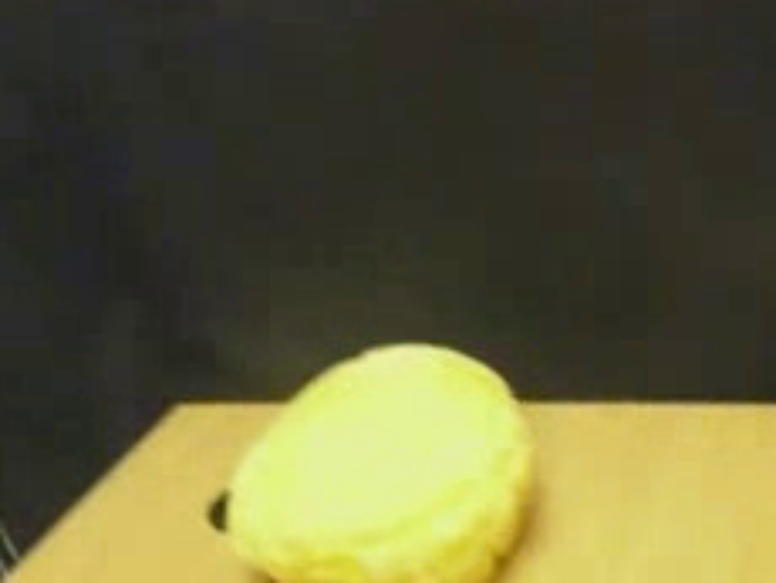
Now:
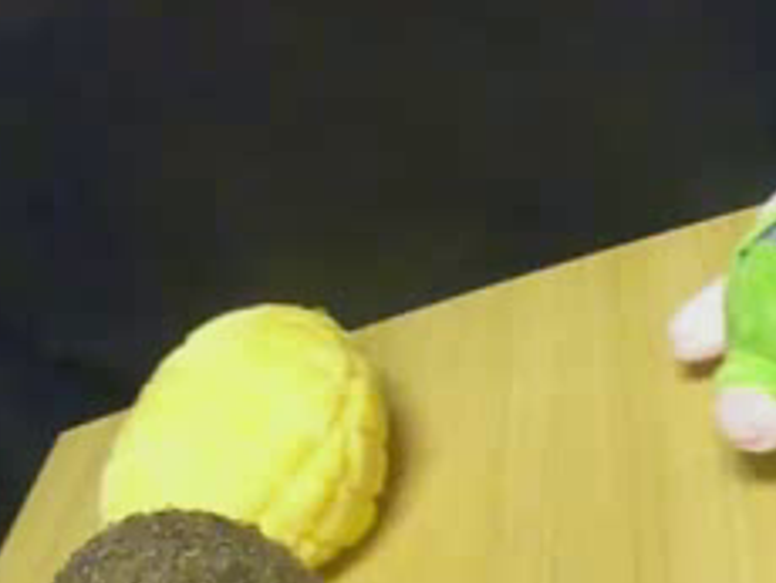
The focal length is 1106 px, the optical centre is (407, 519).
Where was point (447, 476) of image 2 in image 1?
[563, 559]
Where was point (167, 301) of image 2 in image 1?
[329, 318]
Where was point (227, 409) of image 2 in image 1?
[399, 431]
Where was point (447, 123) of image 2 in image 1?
[664, 237]
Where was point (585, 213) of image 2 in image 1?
[751, 358]
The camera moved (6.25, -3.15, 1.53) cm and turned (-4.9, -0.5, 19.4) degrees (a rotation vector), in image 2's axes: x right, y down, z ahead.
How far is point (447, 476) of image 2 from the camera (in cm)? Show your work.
Same point in image 1: (563, 559)
Lens distortion: small
With the camera's turn undone = (563, 559) rotated by (4.9, 0.5, -19.4) degrees = (562, 410)
Shift in x = 562 − 447 = 115 px
Pixels from centre = 562 − 407 = 155 px
Depth = (focal length × move right − pixels from centre × move ahead) / shift = (1106 × 6.25 − 155 × 1.53) / 115 = (6912.5 − 237.15) / 115 = 6675.35 / 115 = 58.0 cm
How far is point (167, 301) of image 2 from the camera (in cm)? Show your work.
Same point in image 1: (329, 318)
Lens distortion: too large to triangulate
Depth by eye ≈ 83.6 cm
